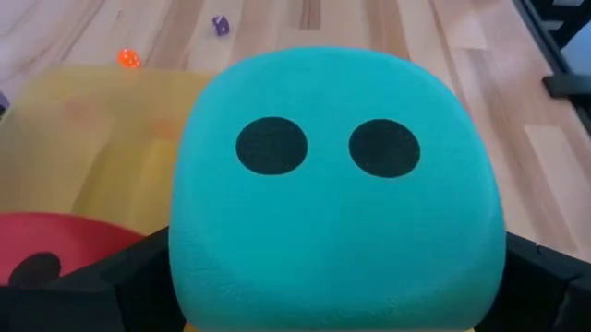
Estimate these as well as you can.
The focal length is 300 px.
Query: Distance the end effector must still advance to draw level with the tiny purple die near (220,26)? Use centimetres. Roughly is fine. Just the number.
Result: 24
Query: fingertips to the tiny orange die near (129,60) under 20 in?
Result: yes
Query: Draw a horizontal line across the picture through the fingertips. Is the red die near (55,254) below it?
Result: yes
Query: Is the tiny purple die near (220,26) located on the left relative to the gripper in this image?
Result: yes
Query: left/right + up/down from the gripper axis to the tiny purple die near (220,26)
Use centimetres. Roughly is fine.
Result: left: 9 / up: 9
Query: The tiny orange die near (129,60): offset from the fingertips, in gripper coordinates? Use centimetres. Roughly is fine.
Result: left: 17 / up: 6 / forward: 20
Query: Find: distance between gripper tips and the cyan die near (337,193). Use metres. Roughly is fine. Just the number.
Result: 0.04
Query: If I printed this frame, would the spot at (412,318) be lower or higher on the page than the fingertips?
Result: lower
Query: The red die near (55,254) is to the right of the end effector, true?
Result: no
